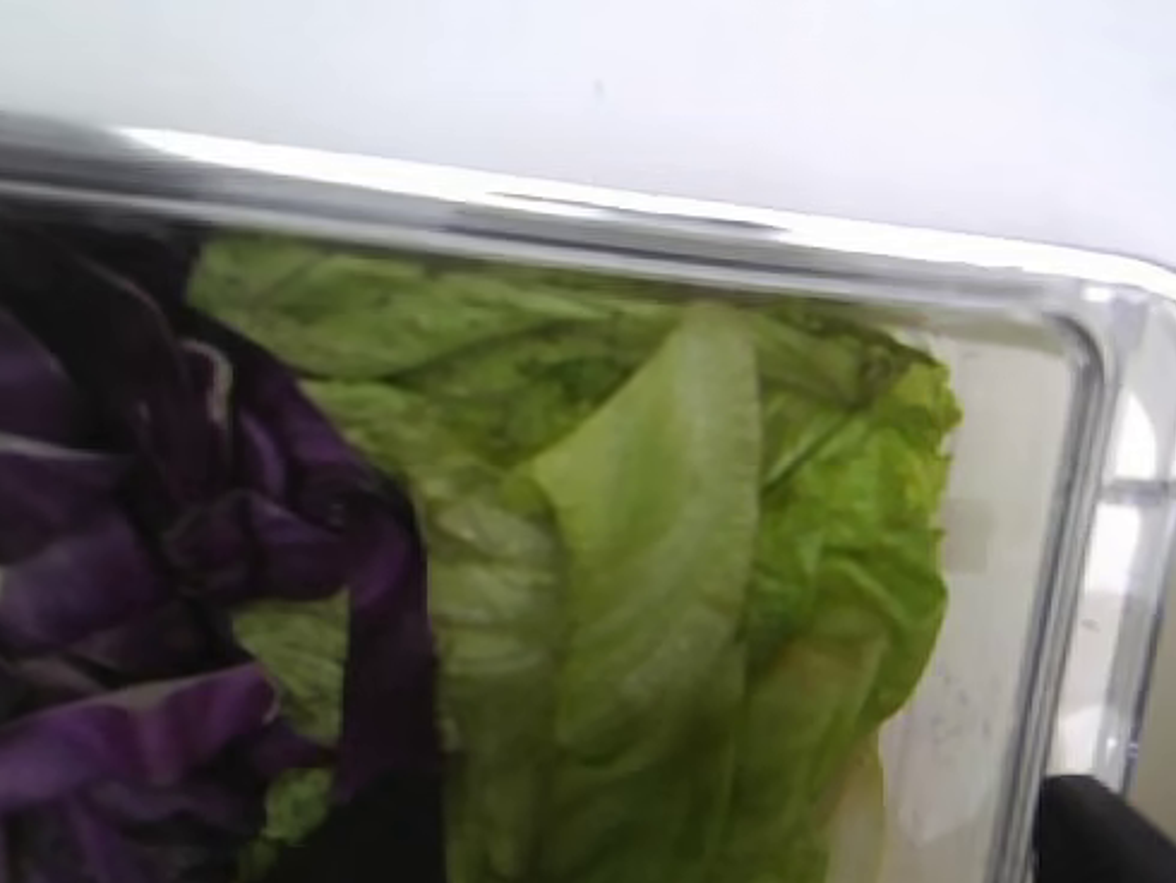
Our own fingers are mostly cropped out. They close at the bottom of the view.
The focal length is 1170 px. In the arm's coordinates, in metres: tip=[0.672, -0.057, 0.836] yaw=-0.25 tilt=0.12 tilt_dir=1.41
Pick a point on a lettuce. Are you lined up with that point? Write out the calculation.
Lettuce: pixel (666, 723)
Going straight down, the gripper lands at: (740, 767)
Gap right in the image ≈ -0.009 m
Gap up in the image ≈ 0.006 m
Image right, in the arm's axes = (cos(yaw), sin(yaw)) = (cos(-0.25), sin(-0.25)) = (0.969, -0.247)
Image up, in the arm's axes = (-sin(yaw), cos(yaw)) = (0.247, 0.969)
Move = gap right × image right + gap up × image up = -0.009 × (0.969, -0.247) + 0.006 × (0.247, 0.969) = (-0.007, 0.008) m
New position = tip + move = (0.672, -0.057) + (-0.007, 0.008) = (0.665, -0.049) m
Distance to move = √((-0.007)² + 0.008²) = 0.011 m
Lined up (within 0.02 m)? 0.011 < 0.02, so yes
